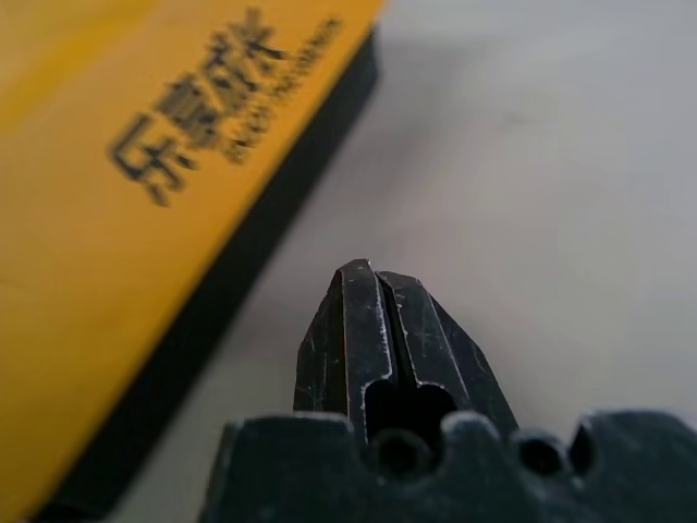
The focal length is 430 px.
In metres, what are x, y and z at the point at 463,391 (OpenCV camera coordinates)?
(0.017, 0.019, 0.061)

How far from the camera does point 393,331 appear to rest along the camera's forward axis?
0.071 m

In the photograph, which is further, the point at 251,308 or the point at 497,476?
the point at 251,308

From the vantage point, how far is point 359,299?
0.247 ft

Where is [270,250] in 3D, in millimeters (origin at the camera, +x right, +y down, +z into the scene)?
(-22, -3, 132)

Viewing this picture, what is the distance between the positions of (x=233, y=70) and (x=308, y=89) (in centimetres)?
2.4

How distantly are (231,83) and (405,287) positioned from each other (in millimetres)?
69

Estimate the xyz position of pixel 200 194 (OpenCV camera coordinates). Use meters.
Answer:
(-0.034, -0.016, 0.102)

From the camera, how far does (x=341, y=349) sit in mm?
66

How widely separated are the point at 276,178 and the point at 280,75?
0.090 ft

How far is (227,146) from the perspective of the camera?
0.351 feet

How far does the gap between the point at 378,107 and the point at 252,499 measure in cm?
14.4

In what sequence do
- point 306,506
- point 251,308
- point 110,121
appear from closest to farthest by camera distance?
point 306,506, point 110,121, point 251,308

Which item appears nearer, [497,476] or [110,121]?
[497,476]

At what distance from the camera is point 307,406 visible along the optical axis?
0.064 metres

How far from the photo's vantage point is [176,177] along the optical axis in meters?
0.098

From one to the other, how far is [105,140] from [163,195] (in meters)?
0.016

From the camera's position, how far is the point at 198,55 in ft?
0.332

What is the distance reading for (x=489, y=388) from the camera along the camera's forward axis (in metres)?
0.063

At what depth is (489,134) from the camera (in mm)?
145

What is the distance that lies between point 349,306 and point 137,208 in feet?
0.170

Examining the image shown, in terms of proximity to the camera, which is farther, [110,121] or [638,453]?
[110,121]

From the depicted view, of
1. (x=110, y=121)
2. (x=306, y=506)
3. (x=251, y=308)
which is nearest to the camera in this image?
(x=306, y=506)
